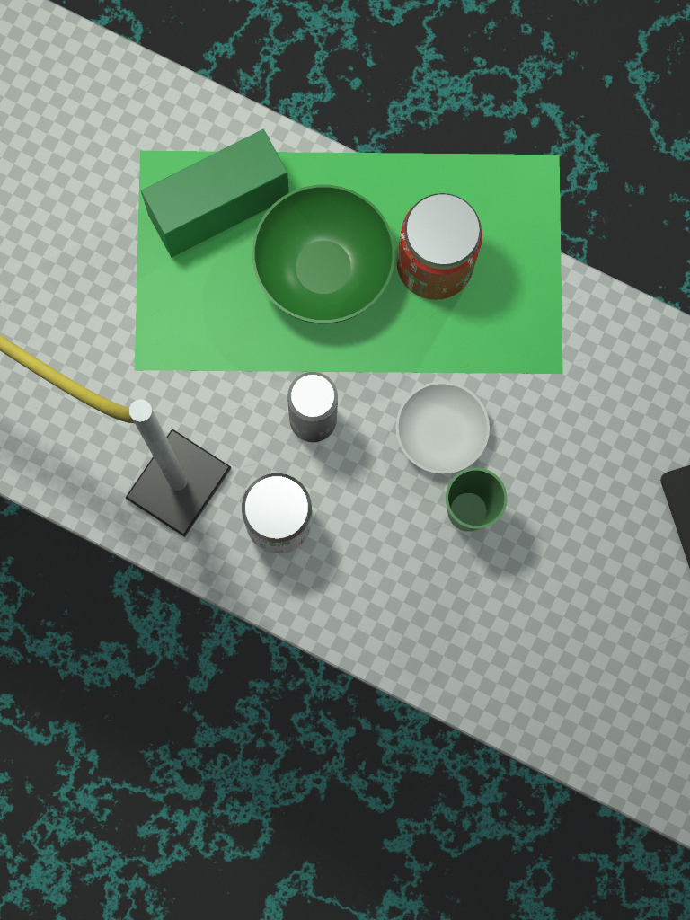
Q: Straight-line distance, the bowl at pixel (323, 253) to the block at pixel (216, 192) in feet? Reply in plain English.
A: Approximately 0.5 ft.
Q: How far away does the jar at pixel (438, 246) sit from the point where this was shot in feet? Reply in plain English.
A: Depth: 6.0 ft.
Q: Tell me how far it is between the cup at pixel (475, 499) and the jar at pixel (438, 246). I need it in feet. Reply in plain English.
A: Somewhere around 0.9 ft.
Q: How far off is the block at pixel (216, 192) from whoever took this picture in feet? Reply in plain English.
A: I'd say 6.2 ft.
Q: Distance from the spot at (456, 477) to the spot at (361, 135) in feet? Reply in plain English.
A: Around 3.6 ft.
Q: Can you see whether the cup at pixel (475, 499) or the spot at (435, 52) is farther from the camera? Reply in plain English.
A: Farther: the spot at (435, 52)
